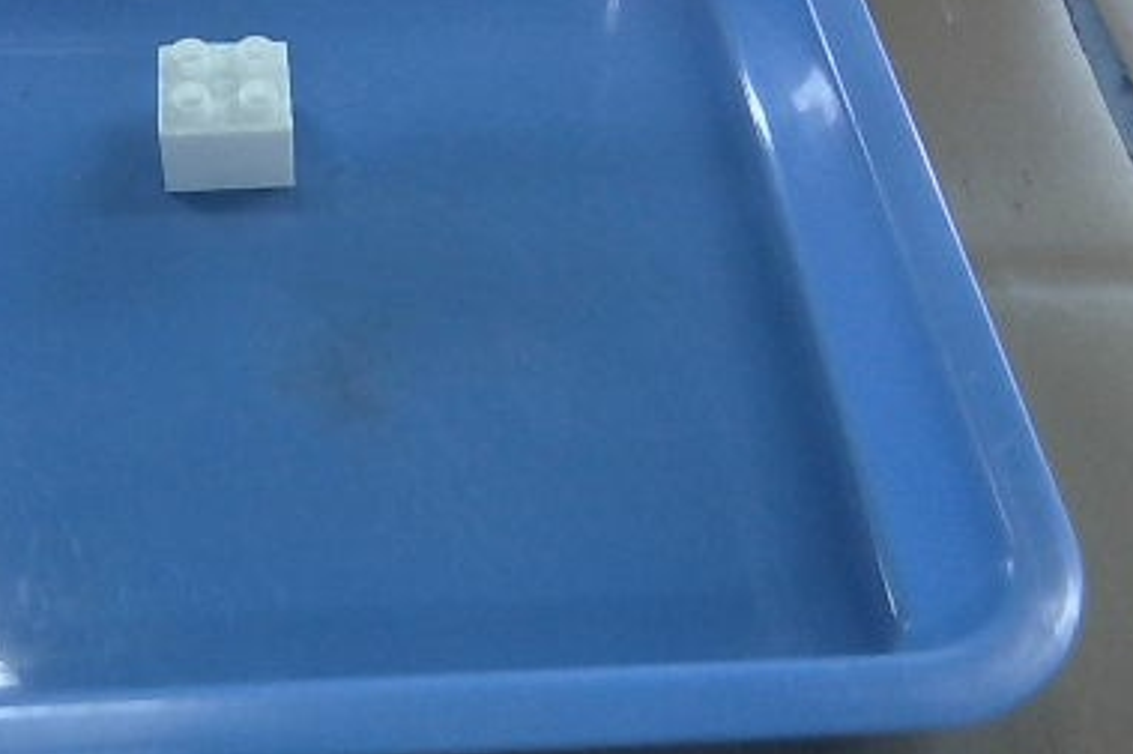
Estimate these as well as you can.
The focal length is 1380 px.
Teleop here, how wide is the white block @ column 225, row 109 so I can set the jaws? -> Approx. 3.2 cm
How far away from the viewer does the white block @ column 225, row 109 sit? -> Approx. 33.6 cm
